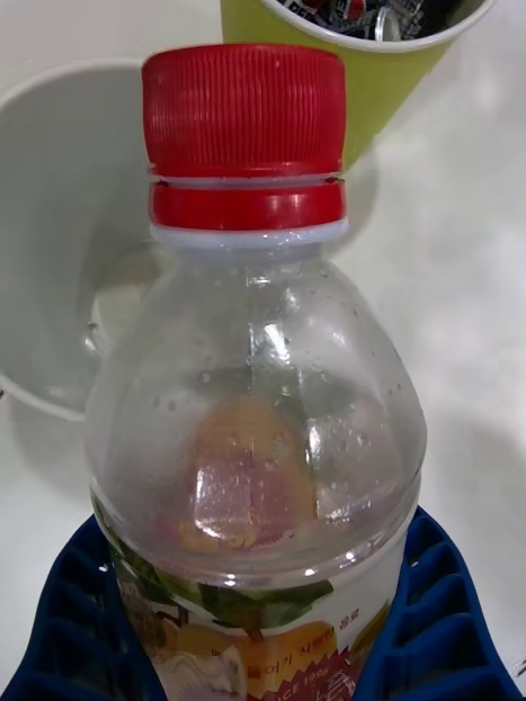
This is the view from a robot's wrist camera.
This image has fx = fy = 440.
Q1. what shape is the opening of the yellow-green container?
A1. its opening is round.

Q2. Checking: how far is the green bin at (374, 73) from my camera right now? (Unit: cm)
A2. 28.9 cm

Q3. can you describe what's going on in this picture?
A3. a clear plastic bottle with a red cap is held between dark blue gripper fingers above a whitish surface. behind it there's a pale round container on the left and a yellow-green one at the top with small wrapped items inside.

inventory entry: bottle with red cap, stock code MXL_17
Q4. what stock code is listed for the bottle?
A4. the stock code listed for the bottle is MXL_17.

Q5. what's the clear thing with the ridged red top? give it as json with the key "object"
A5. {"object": "plastic bottle"}

